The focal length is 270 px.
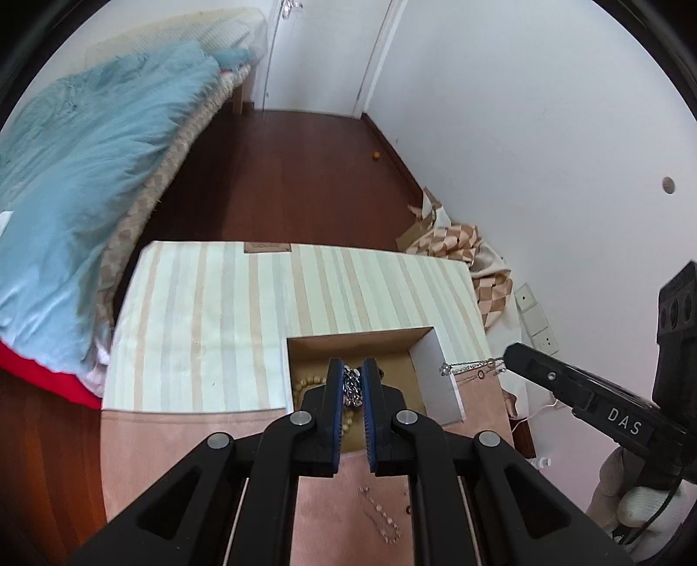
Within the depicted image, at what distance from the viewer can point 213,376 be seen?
0.905ft

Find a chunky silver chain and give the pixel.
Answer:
[353, 385]

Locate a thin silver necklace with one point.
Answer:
(468, 368)

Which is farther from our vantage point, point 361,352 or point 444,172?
point 444,172

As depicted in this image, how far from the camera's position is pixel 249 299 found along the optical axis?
1.127 ft

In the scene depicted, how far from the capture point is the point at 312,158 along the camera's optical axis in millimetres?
1429

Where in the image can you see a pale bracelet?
(384,515)

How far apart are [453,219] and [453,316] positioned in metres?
0.879

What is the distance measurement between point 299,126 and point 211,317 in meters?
1.883

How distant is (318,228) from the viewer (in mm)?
1109

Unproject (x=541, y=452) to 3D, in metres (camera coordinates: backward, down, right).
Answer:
(-0.641, 0.556, 0.679)

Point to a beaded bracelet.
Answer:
[305,385]

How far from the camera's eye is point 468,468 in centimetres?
6.2

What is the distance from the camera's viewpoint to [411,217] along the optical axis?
133.3cm

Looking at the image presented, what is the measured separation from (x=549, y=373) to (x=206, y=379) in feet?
1.076

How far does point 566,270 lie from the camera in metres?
0.620

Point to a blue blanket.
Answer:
(87,165)

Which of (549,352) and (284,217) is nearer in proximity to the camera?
(549,352)

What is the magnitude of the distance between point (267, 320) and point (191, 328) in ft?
0.340

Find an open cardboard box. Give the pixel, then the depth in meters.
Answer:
[424, 363], 0.325 meters

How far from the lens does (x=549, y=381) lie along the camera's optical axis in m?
0.120

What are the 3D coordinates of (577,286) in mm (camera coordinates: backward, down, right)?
(-584, -27, 679)
